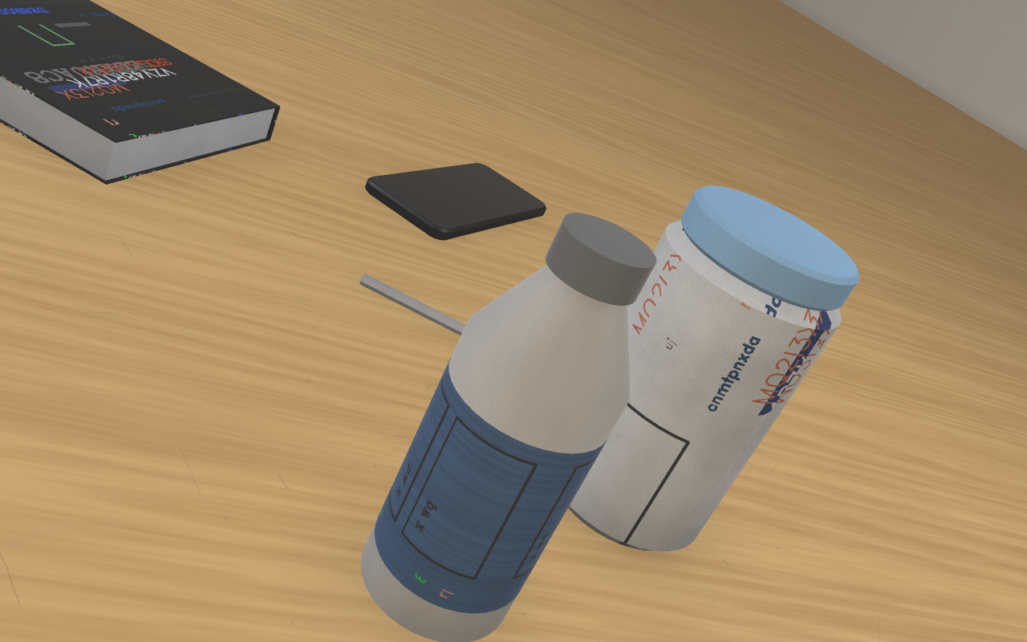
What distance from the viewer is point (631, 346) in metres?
0.369

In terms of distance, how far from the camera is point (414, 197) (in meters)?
0.601

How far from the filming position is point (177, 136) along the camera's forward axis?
512 mm

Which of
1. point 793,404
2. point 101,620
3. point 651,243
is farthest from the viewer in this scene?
point 651,243

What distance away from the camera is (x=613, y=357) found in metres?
0.274

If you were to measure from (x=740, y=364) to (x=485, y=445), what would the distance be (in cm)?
11.8

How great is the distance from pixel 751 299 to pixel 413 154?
1.335ft

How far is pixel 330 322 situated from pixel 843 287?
236mm

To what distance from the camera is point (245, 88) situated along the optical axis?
0.595m

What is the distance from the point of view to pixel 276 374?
39.8 centimetres

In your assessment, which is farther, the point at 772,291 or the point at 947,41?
the point at 947,41

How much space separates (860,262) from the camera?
963 mm

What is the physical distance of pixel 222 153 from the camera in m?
0.560

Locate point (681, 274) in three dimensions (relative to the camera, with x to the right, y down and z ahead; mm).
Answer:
(63, -18, 349)

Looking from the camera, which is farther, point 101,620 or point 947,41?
point 947,41

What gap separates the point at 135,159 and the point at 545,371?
31.9cm

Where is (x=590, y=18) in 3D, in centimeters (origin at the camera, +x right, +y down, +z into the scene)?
(13.3, -52.4, 161.7)
